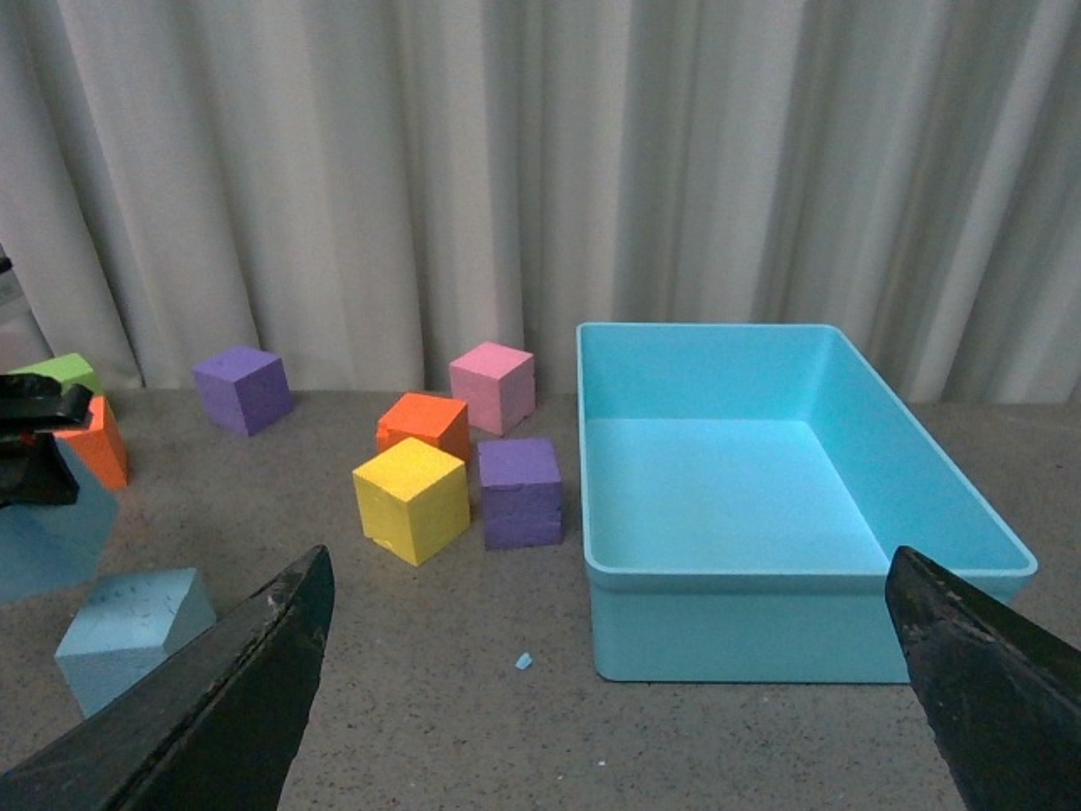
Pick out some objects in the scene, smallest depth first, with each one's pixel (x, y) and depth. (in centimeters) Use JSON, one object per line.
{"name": "yellow cube", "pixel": [412, 500], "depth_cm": 46.5}
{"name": "purple cube", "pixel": [521, 478], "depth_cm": 48.3}
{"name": "orange cube", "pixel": [443, 423], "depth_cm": 55.2}
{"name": "orange cube", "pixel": [100, 445], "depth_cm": 55.6}
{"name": "light blue plastic bin", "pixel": [750, 494], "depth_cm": 56.1}
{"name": "gray curtain", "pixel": [363, 195], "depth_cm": 62.8}
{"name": "pink cube", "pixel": [497, 384], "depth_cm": 62.9}
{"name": "purple cube", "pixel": [242, 389], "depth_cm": 63.2}

